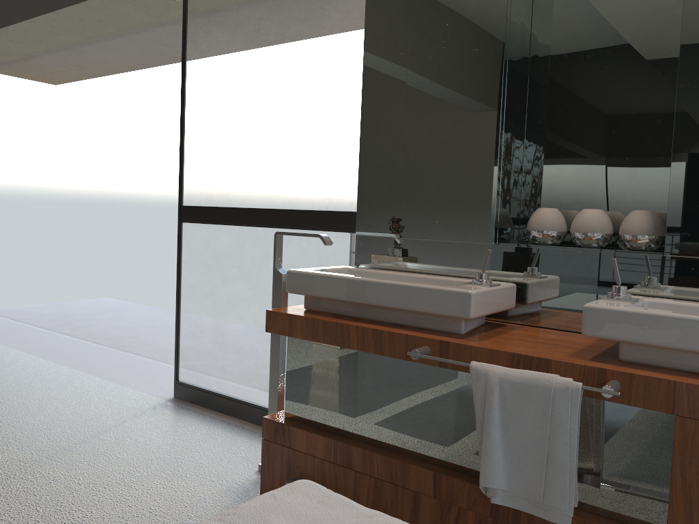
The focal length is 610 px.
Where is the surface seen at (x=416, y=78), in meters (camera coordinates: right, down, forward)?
(0.26, -0.68, 2.33)

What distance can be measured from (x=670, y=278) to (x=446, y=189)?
808 mm

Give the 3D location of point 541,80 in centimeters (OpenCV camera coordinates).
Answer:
(72, -66, 228)

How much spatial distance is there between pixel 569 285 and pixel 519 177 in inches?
19.6

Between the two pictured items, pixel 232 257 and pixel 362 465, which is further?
pixel 232 257

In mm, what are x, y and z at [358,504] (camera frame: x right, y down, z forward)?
(13, 376, 916)

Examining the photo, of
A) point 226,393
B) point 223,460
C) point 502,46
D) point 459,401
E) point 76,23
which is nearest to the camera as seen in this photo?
point 459,401

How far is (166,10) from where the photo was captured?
12.6ft

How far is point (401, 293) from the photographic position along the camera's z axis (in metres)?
1.94

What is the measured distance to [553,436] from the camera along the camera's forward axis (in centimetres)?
151

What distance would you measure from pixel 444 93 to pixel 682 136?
82 cm

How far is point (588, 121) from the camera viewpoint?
218cm

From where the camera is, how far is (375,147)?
2.47 meters

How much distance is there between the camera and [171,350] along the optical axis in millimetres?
4556

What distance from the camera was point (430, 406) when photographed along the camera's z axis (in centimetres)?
187

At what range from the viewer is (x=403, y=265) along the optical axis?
7.89ft

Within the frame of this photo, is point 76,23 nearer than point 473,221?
No

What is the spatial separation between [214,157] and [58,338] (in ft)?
7.13

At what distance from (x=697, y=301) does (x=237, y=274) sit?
172 inches

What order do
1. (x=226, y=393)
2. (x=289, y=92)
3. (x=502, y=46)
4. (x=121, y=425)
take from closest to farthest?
(x=502, y=46)
(x=121, y=425)
(x=289, y=92)
(x=226, y=393)

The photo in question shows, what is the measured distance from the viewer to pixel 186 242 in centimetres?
594

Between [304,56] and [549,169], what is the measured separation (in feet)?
12.1
